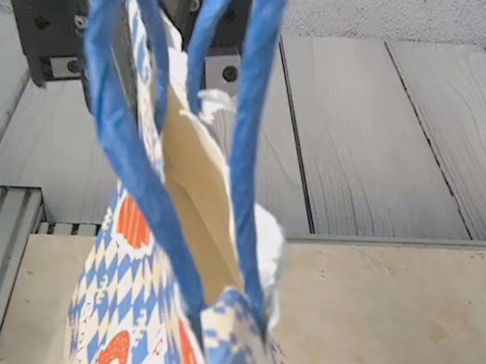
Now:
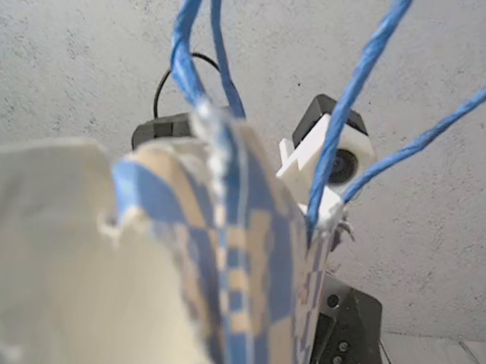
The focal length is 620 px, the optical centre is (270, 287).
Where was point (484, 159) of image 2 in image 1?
out of view
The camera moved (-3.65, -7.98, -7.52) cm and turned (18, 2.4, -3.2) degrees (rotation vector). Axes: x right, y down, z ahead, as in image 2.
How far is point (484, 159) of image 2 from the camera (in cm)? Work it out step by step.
Match in image 1: out of view, so can't triangulate
Depth ≈ 76.7 cm
